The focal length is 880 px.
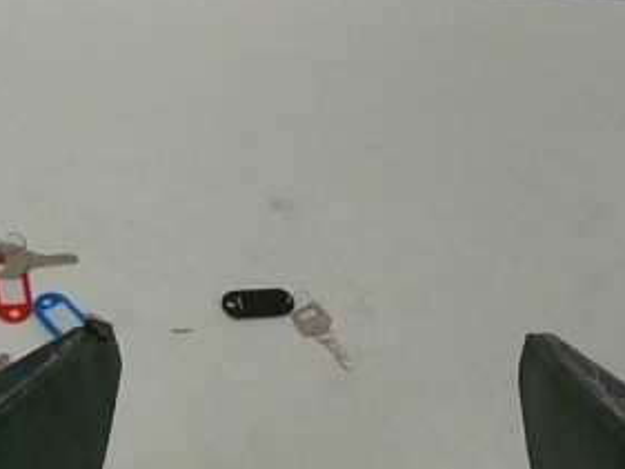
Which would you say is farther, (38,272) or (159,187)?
(159,187)

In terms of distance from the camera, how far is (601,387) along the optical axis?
4.40 inches

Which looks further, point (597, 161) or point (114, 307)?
point (597, 161)

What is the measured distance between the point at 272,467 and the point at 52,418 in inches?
15.83

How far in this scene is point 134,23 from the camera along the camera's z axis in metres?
0.697

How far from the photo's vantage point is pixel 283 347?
1.828 feet

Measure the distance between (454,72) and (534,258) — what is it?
20.0 centimetres

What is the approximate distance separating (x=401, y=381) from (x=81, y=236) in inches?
8.91

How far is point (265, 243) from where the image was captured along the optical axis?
60.3 cm

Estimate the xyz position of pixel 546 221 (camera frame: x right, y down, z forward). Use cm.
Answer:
(18.6, -1.0, 69.2)

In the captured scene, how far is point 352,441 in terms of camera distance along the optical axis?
53.1 centimetres

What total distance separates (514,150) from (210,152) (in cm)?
26.1

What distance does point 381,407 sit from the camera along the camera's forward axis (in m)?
0.550

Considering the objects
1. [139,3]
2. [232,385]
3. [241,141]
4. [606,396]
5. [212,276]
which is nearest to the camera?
[606,396]

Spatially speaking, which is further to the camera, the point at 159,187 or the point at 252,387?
the point at 159,187

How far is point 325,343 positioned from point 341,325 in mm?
19

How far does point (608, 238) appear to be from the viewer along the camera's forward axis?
2.292 ft

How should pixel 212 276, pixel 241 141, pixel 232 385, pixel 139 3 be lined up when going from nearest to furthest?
pixel 232 385 → pixel 212 276 → pixel 241 141 → pixel 139 3

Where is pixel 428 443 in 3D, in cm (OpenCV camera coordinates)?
(7.3, 13.1, 54.4)

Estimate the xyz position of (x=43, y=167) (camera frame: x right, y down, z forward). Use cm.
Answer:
(-17.9, -4.4, 59.0)

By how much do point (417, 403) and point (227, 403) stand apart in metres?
0.123

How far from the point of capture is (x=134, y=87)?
655mm

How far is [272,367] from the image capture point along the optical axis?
0.546 meters
